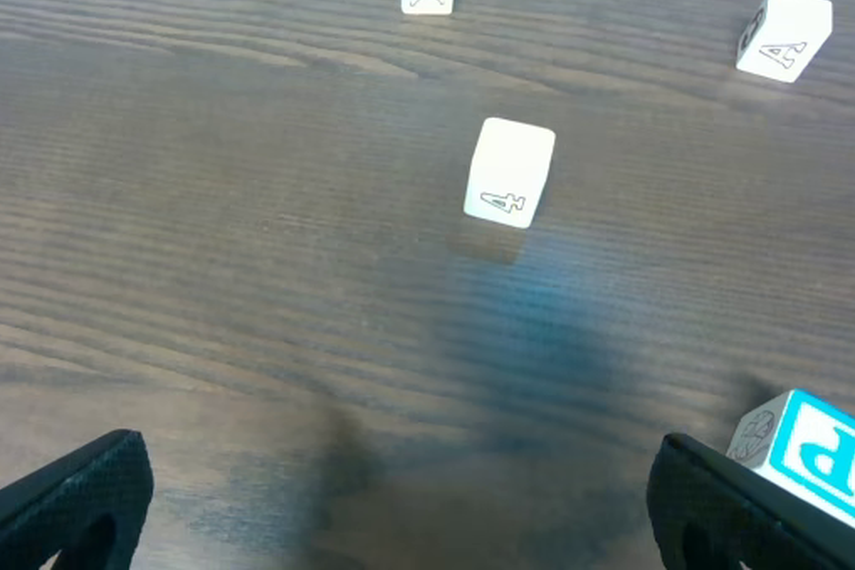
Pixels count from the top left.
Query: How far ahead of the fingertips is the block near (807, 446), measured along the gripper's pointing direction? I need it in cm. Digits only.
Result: 4.8
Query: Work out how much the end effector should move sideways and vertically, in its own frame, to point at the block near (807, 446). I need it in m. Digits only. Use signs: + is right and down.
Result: (+0.120, +0.043)
